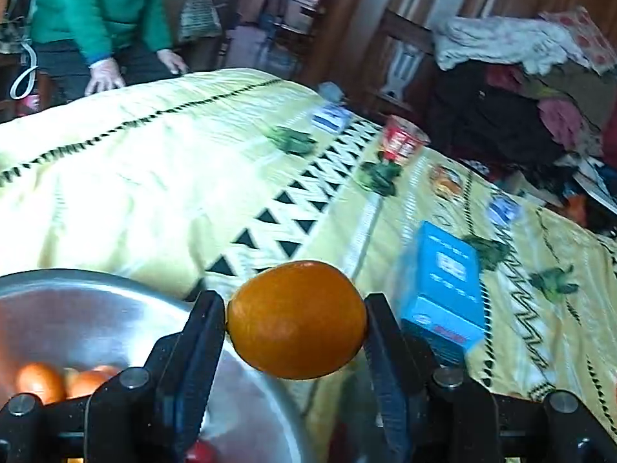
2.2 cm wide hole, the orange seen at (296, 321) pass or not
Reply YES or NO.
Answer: NO.
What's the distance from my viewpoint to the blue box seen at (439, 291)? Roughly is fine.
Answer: Around 14 in.
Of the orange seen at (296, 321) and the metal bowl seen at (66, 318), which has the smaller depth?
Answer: The orange, it seems.
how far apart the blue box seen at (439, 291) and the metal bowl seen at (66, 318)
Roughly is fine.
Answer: About 13 in apart.
